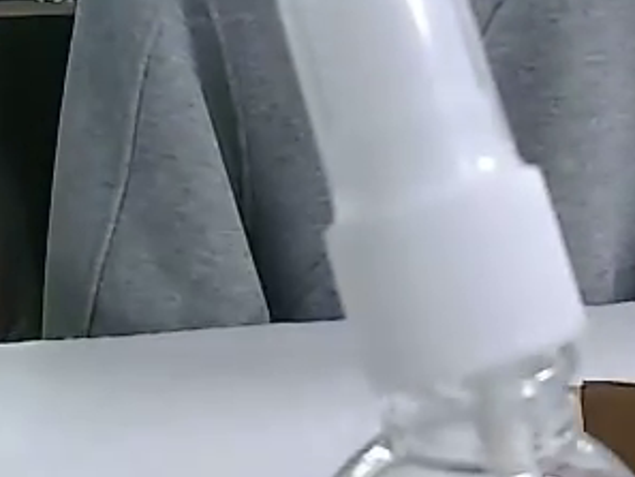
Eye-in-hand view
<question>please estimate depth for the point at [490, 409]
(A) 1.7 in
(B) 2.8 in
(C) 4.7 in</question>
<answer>C</answer>
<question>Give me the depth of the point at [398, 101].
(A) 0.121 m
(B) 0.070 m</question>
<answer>A</answer>
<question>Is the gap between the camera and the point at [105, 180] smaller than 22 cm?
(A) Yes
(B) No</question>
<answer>B</answer>
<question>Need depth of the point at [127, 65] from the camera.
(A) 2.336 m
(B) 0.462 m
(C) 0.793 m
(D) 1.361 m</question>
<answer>B</answer>
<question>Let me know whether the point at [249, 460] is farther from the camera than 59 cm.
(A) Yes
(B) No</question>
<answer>B</answer>
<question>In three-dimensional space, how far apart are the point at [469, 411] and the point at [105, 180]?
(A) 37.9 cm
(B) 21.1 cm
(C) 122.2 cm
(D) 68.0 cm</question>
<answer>A</answer>
